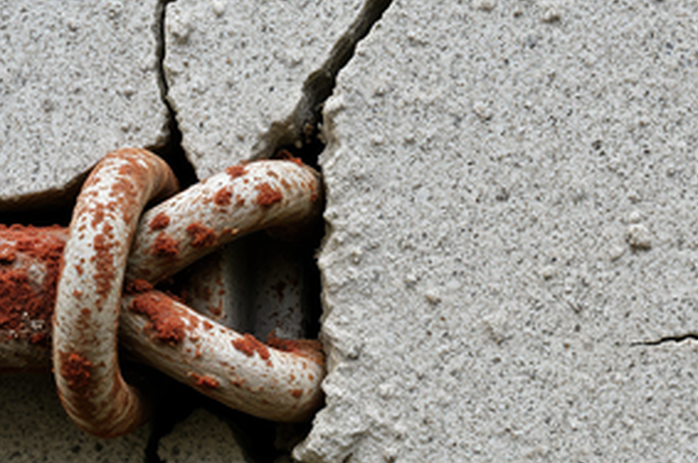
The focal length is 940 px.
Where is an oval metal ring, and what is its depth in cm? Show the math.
Pixel: (102, 291)
Edges: (85, 429), (119, 151)
Size in pixels = √((119 − 85)² + (429 − 151)²) = 280 px
True size ≈ 6.0 cm
Depth = focal length × true size ÷ size in pixels = 940 × 6.0 ÷ 280 = 20.1 cm
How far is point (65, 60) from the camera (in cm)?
24.5
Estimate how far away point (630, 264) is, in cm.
23.4
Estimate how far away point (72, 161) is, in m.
0.241
